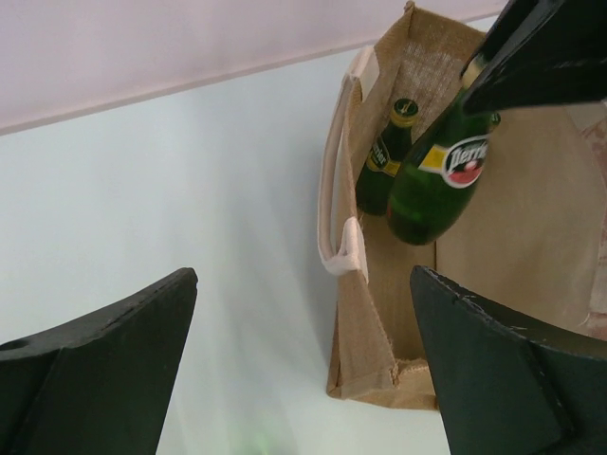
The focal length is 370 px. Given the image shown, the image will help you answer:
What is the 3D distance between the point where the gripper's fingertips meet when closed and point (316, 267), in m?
0.347

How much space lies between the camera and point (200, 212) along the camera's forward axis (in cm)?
52.4

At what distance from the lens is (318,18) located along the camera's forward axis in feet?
2.052

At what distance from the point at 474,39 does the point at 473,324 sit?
13.04 inches

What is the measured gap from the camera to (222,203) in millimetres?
531

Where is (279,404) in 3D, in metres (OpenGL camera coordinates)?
(-0.031, -0.200, -0.424)

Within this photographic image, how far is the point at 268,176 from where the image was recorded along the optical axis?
55.3cm

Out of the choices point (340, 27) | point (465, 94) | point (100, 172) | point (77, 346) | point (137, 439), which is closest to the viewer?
point (77, 346)

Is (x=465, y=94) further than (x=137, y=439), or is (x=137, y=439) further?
(x=465, y=94)

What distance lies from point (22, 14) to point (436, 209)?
0.562 metres

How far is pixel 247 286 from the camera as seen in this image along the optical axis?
18.95 inches

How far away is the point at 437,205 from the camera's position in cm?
32.1

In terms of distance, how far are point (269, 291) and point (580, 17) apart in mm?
394

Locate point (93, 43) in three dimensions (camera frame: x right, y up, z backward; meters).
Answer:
(-0.308, 0.270, -0.529)

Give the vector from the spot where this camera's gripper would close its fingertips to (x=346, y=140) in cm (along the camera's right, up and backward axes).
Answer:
(3.3, 8.7, -13.6)

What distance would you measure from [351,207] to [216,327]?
284 millimetres

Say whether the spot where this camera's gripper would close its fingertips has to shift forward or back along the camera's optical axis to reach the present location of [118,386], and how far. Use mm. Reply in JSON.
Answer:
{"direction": "back", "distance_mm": 60}

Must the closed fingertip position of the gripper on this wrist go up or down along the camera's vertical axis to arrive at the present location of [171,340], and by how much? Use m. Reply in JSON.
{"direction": "down", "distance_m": 0.019}

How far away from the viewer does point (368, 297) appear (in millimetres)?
225

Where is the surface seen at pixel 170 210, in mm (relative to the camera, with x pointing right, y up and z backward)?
(-193, 28, -524)

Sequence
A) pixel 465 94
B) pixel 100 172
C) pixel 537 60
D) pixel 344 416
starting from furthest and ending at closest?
1. pixel 100 172
2. pixel 344 416
3. pixel 465 94
4. pixel 537 60

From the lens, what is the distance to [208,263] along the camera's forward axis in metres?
0.492

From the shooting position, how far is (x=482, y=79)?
0.232 metres

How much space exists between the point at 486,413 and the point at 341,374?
13.98 inches

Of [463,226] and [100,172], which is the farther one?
[100,172]

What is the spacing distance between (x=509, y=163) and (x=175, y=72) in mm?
527

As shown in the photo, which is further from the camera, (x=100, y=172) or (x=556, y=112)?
(x=100, y=172)
